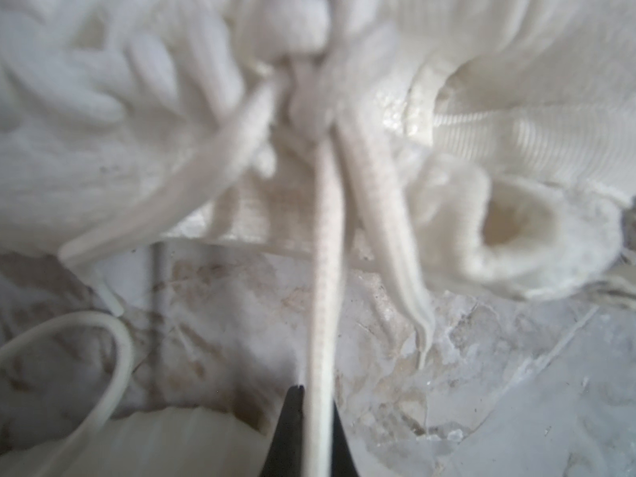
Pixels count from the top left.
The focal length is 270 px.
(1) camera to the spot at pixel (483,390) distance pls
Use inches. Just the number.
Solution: 5.0
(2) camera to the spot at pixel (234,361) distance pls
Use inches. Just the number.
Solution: 3.9
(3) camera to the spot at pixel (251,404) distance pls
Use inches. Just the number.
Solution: 4.0
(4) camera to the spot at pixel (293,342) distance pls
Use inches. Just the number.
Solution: 4.0
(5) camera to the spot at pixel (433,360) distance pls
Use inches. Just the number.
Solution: 4.7
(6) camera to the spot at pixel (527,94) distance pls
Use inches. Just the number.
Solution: 2.6
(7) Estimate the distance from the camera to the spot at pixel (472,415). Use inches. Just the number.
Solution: 5.0
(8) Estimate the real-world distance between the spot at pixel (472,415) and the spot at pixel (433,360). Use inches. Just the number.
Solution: 1.5
